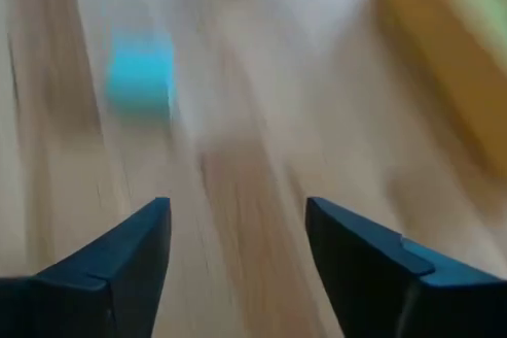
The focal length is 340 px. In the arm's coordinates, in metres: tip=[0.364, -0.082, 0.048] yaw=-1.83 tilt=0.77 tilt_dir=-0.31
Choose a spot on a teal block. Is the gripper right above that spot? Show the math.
Teal block: pixel (139, 76)
Where the gripper would land: (227, 238)
Error right in the image ≈ -0.043 m
Error up in the image ≈ 0.070 m
Image right, in the arm's axes = (cos(yaw), sin(yaw)) = (cos(-1.83), sin(-1.83)) = (-0.256, -0.967)
Image up, in the arm's axes = (-sin(yaw), cos(yaw)) = (0.967, -0.256)
Move = error right × image right + error up × image up = -0.043 × (-0.256, -0.967) + 0.070 × (0.967, -0.256) = (0.079, 0.024) m
New position = tip + move = (0.364, -0.082) + (0.079, 0.024) = (0.443, -0.058) m
Length of the move = √(0.079² + 0.024²) = 0.083 m
Lined up (within 0.02 m)? 0.083 ≥ 0.02, so no
